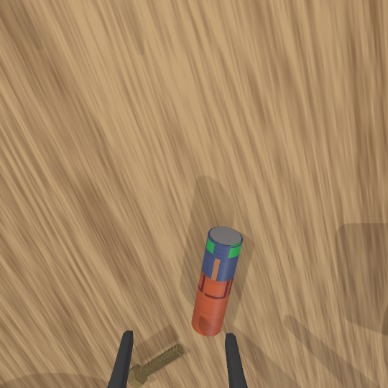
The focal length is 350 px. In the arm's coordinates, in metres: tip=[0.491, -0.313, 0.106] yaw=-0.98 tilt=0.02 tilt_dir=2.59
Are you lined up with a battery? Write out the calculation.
Battery: pixel (215, 279)
Going straight down, the gripper lands at: (183, 249)
Gap right in the picture ≈ 0.014 m
Gap up in the picture ≈ -0.004 m
Picture right, in the arm's axes = (cos(yaw), sin(yaw)) = (cos(-0.98), sin(-0.98)) = (0.557, -0.830)
Picture up, in the arm's axes = (-sin(yaw), cos(yaw)) = (0.830, 0.557)
Move = gap right × picture right + gap up × picture up = 0.014 × (0.557, -0.830) + (-0.004) × (0.830, 0.557) = (0.004, -0.014) m
New position = tip + move = (0.491, -0.313) + (0.004, -0.014) = (0.495, -0.327) m
Distance to move = √(0.004² + (-0.014)²) = 0.015 m
Lined up (within 0.02 m)? 0.015 < 0.02, so yes
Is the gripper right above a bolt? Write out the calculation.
Bolt: pixel (152, 366)
Going straight down, the gripper lands at: (183, 249)
Gap right in the picture ≈ -0.013 m
Gap up in the picture ≈ -0.068 m
Picture right, in the arm's axes = (cos(yaw), sin(yaw)) = (cos(-0.98), sin(-0.98)) = (0.557, -0.830)
Picture up, in the arm's axes = (-sin(yaw), cos(yaw)) = (0.830, 0.557)
Move = gap right × picture right + gap up × picture up = -0.013 × (0.557, -0.830) + (-0.068) × (0.830, 0.557) = (-0.064, -0.027) m
New position = tip + move = (0.491, -0.313) + (-0.064, -0.027) = (0.427, -0.340) m
Distance to move = √((-0.064)² + (-0.027)²) = 0.069 m
Lined up (within 0.02 m)? 0.069 ≥ 0.02, so no
